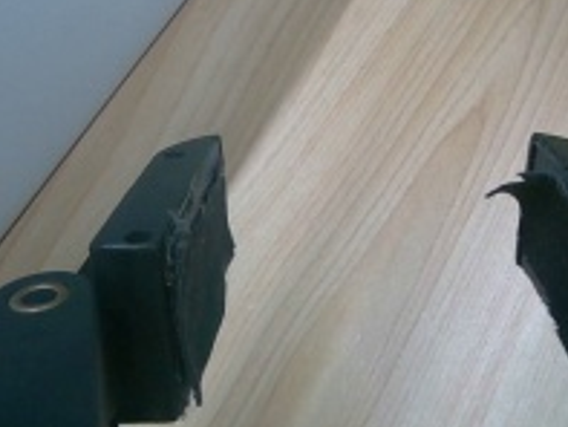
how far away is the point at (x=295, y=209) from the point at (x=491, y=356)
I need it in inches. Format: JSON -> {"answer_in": 3}
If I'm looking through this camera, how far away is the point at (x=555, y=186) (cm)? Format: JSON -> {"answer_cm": 9}
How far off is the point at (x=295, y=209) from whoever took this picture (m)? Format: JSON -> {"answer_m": 0.18}
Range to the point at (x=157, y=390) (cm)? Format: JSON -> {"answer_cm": 8}
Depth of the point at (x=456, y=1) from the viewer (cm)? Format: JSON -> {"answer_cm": 21}
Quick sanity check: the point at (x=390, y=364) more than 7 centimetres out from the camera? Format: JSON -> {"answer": true}
